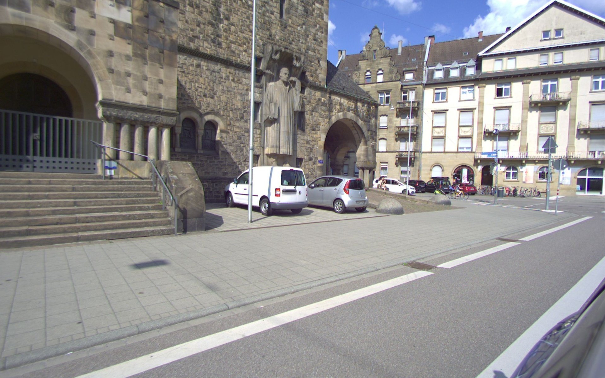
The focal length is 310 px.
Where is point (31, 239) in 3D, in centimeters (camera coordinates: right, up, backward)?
(-525, -103, -615)

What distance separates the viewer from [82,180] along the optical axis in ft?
27.8

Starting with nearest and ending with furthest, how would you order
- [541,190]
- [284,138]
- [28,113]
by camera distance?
[28,113], [284,138], [541,190]

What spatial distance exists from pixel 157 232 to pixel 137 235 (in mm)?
454

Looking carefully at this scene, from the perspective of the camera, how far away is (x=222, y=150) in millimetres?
15358

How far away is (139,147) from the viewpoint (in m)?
9.79

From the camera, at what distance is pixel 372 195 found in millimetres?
20131

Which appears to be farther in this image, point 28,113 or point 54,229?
point 28,113

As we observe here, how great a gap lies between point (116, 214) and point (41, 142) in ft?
18.5

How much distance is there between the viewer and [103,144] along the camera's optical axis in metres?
8.86

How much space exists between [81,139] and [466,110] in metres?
46.5

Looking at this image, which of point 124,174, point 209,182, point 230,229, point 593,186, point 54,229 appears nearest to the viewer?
point 54,229

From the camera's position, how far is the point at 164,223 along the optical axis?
807 centimetres

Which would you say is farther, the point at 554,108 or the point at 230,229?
the point at 554,108

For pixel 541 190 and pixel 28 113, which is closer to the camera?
pixel 28 113

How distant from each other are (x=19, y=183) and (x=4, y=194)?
688mm

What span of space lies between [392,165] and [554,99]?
832 inches

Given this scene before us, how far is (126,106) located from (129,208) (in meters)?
3.19

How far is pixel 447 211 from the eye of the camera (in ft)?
51.6

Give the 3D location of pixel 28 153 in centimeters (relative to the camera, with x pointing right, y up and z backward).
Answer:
(-903, 103, -1045)

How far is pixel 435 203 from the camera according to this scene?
19.6 meters

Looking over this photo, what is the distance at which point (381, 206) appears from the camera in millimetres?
14300

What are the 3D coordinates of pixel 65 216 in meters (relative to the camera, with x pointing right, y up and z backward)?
(-5.24, -0.67, -7.01)
